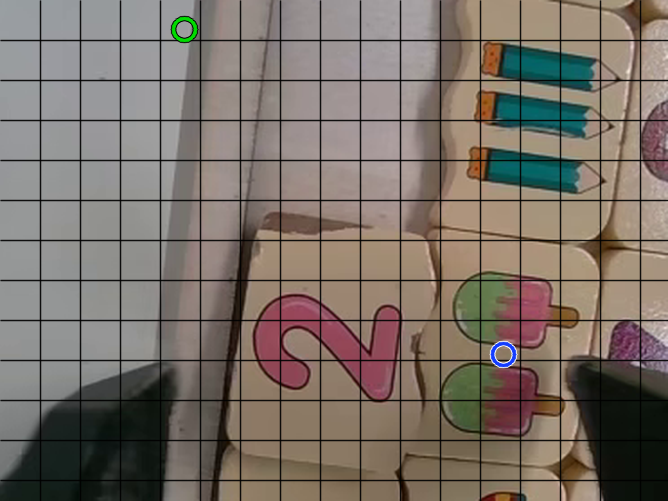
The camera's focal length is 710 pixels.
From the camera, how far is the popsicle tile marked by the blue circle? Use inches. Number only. 4.3
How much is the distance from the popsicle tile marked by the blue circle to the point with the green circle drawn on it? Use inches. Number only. 2.7
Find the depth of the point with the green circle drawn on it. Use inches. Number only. 4.2
